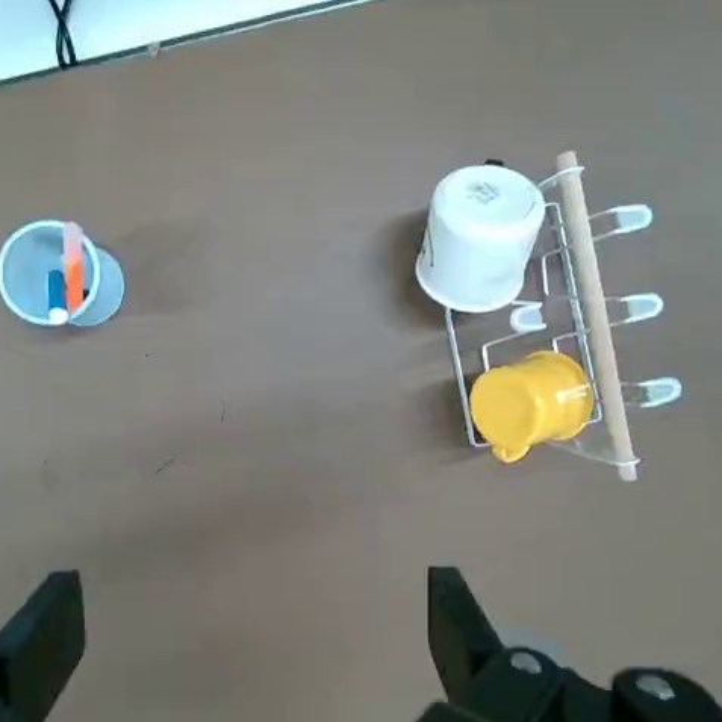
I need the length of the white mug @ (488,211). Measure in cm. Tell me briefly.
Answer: around 11.8 centimeters
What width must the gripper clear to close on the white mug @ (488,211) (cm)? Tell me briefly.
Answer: Around 8.2 centimeters across.
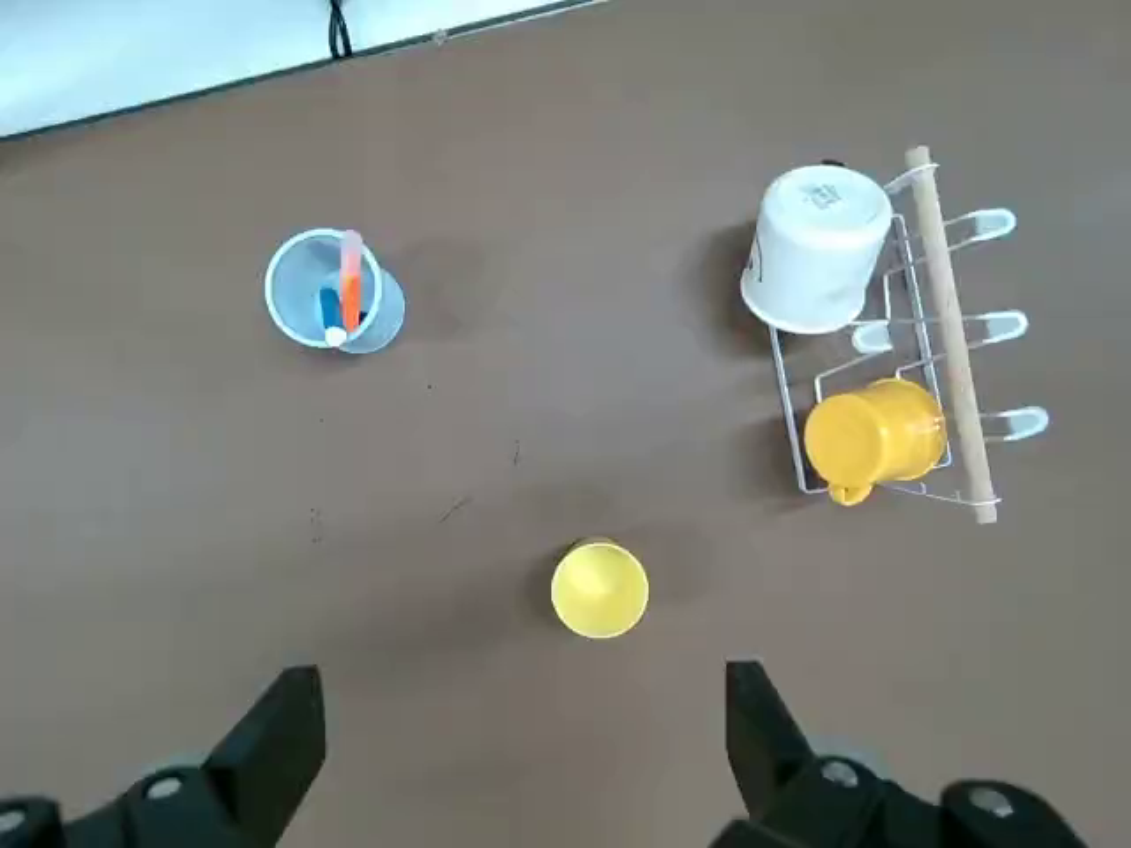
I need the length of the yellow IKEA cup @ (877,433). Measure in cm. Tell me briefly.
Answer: around 9.6 centimeters
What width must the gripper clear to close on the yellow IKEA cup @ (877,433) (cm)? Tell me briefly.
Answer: Around 6.5 centimeters across.
